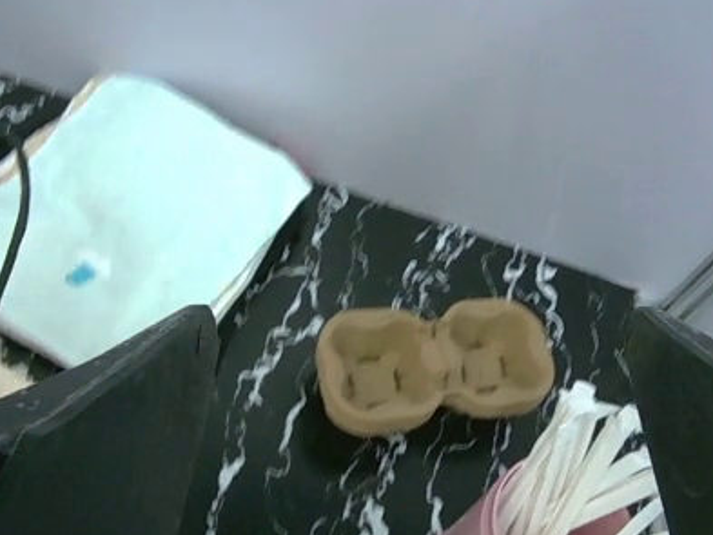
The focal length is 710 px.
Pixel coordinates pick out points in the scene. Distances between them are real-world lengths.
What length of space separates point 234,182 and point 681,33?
42.9 cm

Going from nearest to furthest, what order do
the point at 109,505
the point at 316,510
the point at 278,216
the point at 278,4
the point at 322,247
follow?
1. the point at 109,505
2. the point at 316,510
3. the point at 278,4
4. the point at 278,216
5. the point at 322,247

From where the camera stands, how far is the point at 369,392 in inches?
25.24

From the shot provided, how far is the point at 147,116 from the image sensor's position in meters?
0.715

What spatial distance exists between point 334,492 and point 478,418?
15.7 cm

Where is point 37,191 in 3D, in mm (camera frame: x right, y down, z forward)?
(-289, -70, 673)

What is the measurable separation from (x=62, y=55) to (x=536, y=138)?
496 millimetres

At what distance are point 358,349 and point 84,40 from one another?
1.373ft

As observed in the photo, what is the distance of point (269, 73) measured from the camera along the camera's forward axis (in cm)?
70.9

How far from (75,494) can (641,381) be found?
0.102m

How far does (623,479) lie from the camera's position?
47.1cm

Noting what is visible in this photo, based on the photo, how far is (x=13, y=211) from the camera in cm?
66.0

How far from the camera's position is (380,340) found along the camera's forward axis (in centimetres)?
65.1

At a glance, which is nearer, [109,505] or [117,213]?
[109,505]

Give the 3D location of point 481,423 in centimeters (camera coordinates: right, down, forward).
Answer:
(12.0, 14.8, 67.7)

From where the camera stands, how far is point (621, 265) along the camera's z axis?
31.72 inches

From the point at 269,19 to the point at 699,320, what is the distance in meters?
0.558

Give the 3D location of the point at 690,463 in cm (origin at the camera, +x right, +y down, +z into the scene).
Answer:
(5.4, 3.2, 11.2)

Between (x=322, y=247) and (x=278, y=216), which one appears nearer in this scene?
(x=278, y=216)

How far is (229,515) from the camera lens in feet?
1.904

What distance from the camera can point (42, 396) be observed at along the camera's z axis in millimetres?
104

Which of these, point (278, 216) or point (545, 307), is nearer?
point (278, 216)

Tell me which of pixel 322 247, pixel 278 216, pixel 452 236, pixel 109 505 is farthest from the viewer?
pixel 452 236
